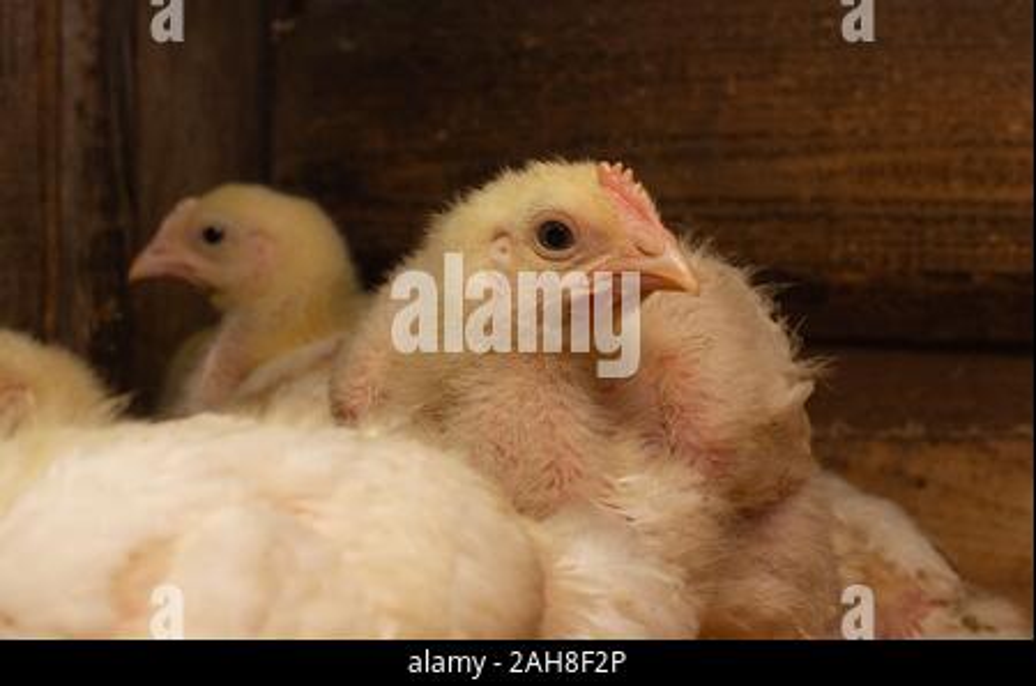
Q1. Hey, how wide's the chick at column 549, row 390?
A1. 3.7 in

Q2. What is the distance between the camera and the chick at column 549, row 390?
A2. 18.3 in

